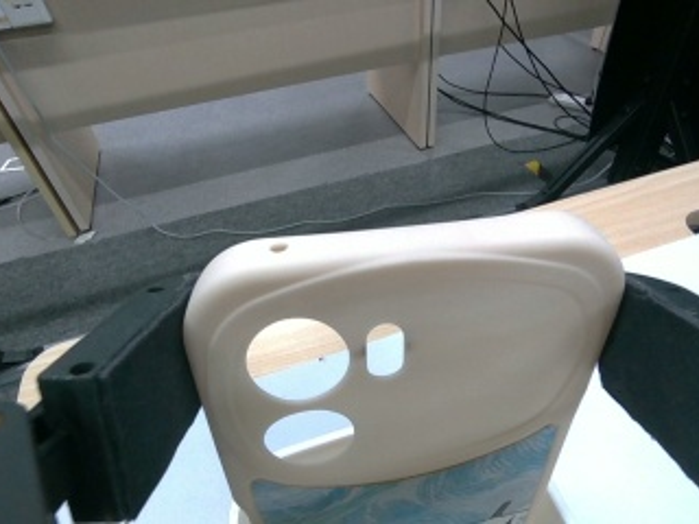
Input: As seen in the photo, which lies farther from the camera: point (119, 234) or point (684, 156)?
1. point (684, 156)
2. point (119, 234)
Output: 2. point (119, 234)
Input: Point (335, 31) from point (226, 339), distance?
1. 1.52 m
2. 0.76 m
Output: 1. 1.52 m
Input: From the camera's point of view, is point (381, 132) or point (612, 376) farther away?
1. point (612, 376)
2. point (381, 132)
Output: 2. point (381, 132)
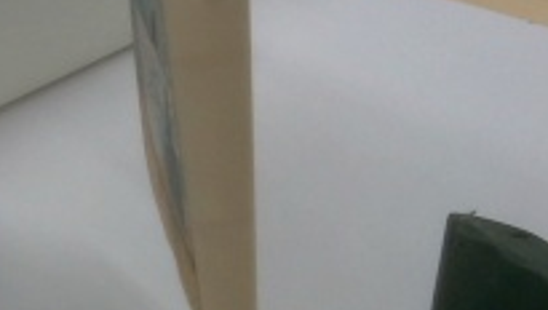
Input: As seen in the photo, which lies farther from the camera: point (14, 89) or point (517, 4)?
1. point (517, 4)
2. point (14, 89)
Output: 1. point (517, 4)
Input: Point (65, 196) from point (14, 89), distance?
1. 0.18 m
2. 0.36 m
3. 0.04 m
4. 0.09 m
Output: 4. 0.09 m
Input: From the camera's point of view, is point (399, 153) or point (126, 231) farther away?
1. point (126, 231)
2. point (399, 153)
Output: 2. point (399, 153)
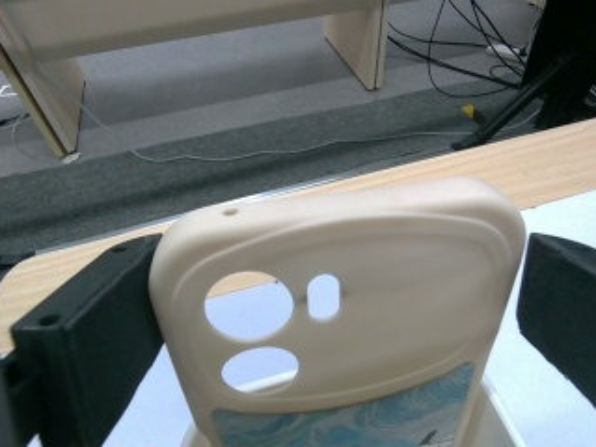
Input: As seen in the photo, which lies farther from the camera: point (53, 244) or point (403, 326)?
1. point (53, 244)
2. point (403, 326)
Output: 1. point (53, 244)
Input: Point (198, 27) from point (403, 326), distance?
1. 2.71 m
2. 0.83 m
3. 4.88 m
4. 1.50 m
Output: 4. 1.50 m
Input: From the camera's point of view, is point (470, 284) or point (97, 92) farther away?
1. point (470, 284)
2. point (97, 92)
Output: 2. point (97, 92)
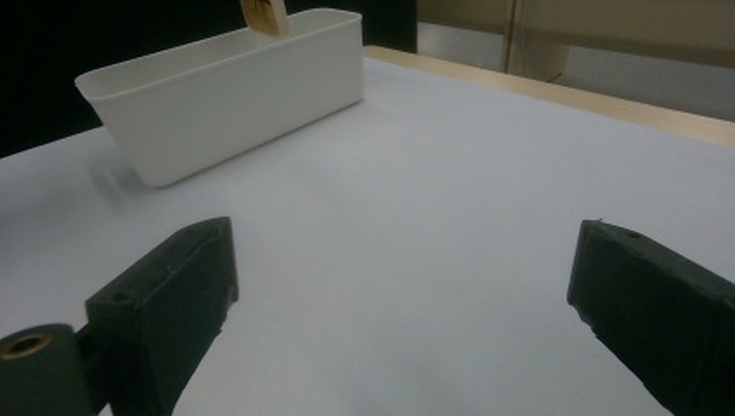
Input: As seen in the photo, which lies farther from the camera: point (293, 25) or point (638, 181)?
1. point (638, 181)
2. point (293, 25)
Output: 2. point (293, 25)
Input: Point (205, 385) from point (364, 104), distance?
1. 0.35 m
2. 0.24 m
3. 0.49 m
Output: 1. 0.35 m
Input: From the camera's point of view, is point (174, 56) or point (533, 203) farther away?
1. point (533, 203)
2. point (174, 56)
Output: 2. point (174, 56)
